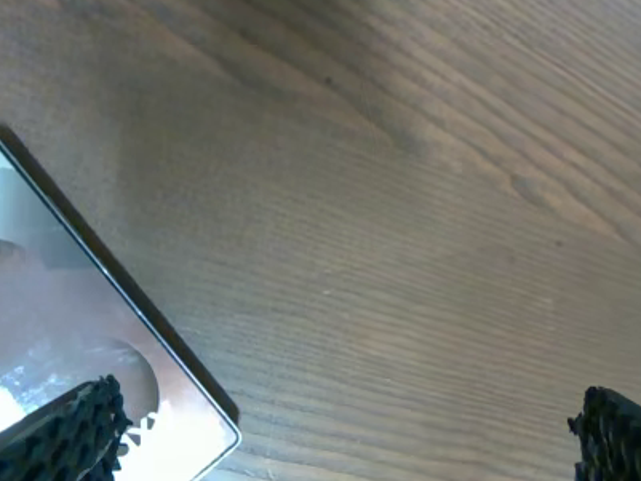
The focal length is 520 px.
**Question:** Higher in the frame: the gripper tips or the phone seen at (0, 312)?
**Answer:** The phone seen at (0, 312).

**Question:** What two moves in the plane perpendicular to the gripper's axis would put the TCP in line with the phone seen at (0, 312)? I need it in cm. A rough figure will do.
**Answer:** Left 14 centimetres, down 4 centimetres.

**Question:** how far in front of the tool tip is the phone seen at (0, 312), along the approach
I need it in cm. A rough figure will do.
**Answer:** 9 centimetres.

